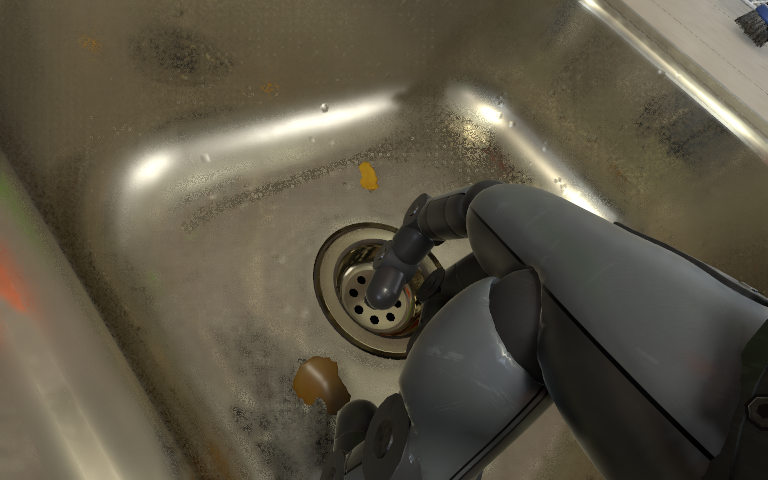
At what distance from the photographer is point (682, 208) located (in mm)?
339

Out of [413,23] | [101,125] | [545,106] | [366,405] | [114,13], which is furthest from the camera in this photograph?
[545,106]

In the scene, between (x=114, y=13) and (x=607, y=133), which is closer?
(x=114, y=13)

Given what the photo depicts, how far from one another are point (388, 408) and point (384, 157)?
24.6 centimetres

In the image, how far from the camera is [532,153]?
40.0 cm

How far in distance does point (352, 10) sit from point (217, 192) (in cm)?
14.1

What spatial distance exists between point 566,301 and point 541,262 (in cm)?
1.3

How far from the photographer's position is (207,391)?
0.602 ft

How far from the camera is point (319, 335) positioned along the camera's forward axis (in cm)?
22.7

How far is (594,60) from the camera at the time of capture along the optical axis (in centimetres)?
35.0

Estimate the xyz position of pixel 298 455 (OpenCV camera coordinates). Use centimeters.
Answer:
(-3.9, 9.8, 18.8)

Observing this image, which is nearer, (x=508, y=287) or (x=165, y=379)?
(x=508, y=287)

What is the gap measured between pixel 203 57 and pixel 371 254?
0.507ft

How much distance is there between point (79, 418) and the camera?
0.060 metres

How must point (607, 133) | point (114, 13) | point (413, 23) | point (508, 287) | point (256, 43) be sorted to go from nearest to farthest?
point (508, 287), point (114, 13), point (256, 43), point (413, 23), point (607, 133)

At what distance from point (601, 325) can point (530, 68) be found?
374mm

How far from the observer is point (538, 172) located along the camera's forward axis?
0.396 m

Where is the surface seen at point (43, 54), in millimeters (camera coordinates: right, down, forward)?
(-119, -65, 144)

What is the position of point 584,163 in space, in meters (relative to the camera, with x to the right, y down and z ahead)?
(0.185, -0.070, 0.381)

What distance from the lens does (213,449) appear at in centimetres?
16.6

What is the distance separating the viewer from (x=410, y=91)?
365 millimetres

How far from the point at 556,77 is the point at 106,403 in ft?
1.332
